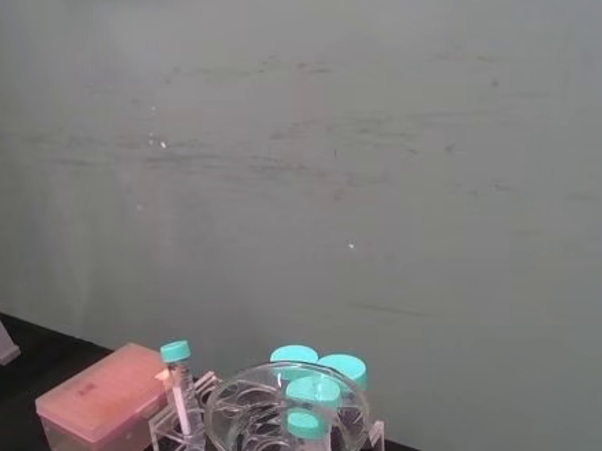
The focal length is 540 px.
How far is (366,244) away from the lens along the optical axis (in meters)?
0.743

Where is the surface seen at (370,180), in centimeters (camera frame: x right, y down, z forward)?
(8.8, -5.8, 70.9)

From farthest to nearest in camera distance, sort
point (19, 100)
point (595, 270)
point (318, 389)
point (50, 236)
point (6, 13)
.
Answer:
point (50, 236) > point (19, 100) > point (6, 13) > point (595, 270) > point (318, 389)

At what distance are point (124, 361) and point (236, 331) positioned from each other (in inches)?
16.47

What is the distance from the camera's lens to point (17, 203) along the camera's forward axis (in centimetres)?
112.8

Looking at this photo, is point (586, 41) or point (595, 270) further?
point (595, 270)

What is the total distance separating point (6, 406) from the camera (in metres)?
0.534

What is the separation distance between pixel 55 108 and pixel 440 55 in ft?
2.298

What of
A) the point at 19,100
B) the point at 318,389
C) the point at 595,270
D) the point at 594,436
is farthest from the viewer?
the point at 19,100

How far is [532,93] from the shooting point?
1.939 ft

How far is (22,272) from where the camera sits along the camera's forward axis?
1.211 m

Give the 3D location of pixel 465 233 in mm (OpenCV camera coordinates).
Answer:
(196, 10, 673)

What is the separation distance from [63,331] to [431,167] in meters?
0.944

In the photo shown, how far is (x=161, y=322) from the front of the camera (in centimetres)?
101.8

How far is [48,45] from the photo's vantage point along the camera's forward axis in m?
0.917

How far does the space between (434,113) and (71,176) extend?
27.33 inches

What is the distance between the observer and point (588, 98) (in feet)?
1.866

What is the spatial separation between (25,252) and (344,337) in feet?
2.611

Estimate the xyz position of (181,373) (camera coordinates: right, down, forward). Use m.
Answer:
(-0.089, 0.110, 0.393)

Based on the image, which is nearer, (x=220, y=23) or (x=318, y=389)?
(x=318, y=389)

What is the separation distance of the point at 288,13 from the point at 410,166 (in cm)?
24.7

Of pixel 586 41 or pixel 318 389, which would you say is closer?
pixel 318 389

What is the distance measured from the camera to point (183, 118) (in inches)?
32.49
